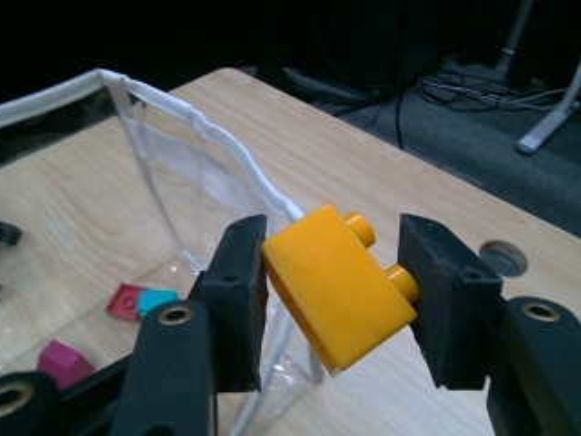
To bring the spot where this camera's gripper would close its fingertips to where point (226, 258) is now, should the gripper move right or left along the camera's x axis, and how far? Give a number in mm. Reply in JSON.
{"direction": "left", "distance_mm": 25}

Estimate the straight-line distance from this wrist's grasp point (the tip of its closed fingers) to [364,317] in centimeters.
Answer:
3.1

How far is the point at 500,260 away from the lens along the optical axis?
0.423 metres

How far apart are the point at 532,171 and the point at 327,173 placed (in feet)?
4.359

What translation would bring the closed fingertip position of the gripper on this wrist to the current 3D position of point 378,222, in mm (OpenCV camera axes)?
(89, -1, 337)

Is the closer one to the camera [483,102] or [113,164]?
[113,164]

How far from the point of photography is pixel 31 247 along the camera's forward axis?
0.429 metres

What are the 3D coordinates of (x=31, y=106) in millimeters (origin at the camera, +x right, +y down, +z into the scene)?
(-154, -67, 237)

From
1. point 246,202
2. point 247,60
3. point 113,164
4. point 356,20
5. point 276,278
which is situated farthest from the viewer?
point 247,60

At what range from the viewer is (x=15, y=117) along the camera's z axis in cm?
23.4

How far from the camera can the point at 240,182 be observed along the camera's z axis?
0.863ft

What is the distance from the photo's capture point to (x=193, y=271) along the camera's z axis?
406 mm

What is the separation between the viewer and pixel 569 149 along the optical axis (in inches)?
62.35

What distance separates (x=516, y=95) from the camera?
1864mm

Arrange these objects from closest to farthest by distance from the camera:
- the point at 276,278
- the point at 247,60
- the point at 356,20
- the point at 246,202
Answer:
the point at 276,278
the point at 246,202
the point at 356,20
the point at 247,60

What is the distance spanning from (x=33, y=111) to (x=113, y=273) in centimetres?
20.8

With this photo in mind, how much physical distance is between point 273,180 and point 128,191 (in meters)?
0.179

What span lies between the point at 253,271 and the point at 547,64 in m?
2.258

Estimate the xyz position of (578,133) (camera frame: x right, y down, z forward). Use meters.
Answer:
(1.241, -0.364, 1.661)

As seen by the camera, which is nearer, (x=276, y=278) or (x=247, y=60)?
(x=276, y=278)

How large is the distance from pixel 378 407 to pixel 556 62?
2090 millimetres

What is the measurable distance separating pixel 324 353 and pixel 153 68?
5.321 ft

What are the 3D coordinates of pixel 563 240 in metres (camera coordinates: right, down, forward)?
(0.303, 0.025, 0.428)

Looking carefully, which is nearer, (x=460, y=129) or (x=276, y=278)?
(x=276, y=278)

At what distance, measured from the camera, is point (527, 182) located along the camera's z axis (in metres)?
1.449

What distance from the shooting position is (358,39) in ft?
5.380

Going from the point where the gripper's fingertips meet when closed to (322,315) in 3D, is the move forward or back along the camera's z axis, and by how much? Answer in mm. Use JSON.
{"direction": "back", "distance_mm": 27}
